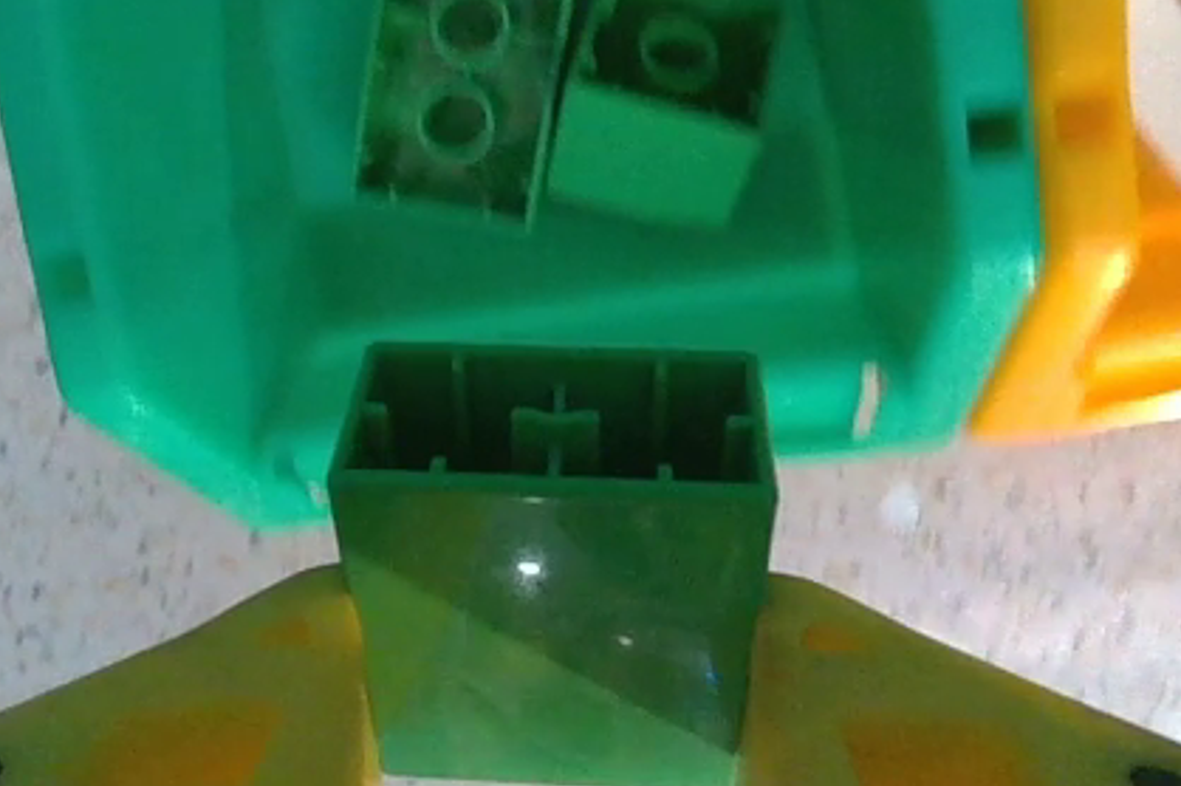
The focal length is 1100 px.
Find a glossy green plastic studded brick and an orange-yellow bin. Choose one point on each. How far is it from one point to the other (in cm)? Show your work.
Glossy green plastic studded brick: at (549, 552), depth ≈ 8.0 cm
Orange-yellow bin: at (1162, 329), depth ≈ 16.4 cm
Difference across the image ≈ 9.3 cm
Depth difference = 16.4 - 8.0 = 8.4 cm
Distance = sqrt(difference across the image^2 + depth difference^2) = sqrt(9.3^2 + 8.4^2) = 12.5 cm
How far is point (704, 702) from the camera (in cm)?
8.4
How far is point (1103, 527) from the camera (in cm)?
21.3
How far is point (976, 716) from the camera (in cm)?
6.8
